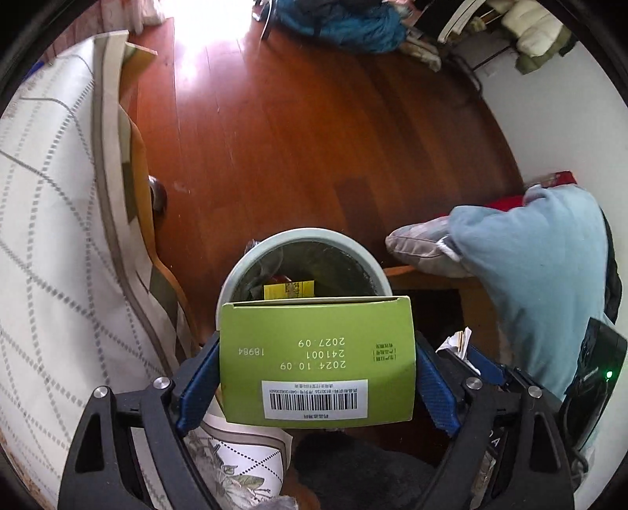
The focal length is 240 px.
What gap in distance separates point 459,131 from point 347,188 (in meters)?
0.832

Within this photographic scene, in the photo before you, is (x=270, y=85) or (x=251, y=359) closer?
(x=251, y=359)

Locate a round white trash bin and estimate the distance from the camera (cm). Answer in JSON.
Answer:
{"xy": [353, 245], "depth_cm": 33.3}

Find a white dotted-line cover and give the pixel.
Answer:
[50,235]

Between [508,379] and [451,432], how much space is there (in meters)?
0.166

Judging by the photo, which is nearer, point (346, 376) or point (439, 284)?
point (346, 376)

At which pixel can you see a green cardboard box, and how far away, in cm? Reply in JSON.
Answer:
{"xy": [318, 356], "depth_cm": 9.2}

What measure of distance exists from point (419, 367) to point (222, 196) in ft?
1.803

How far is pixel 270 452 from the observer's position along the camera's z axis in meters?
0.250

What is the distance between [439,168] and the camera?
0.813 m

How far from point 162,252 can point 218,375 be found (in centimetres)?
48.8

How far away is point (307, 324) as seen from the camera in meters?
0.097

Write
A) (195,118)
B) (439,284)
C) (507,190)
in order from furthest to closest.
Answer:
(507,190)
(195,118)
(439,284)

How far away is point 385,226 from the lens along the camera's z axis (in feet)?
2.240

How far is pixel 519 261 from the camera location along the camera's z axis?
0.188 m

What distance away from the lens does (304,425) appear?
8.4 cm

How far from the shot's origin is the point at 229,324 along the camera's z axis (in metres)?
0.098

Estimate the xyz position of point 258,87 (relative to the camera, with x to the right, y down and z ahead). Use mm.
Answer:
(-175, -545, 570)

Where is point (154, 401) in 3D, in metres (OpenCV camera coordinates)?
(-0.053, 0.044, 0.057)

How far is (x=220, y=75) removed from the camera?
20.78 inches
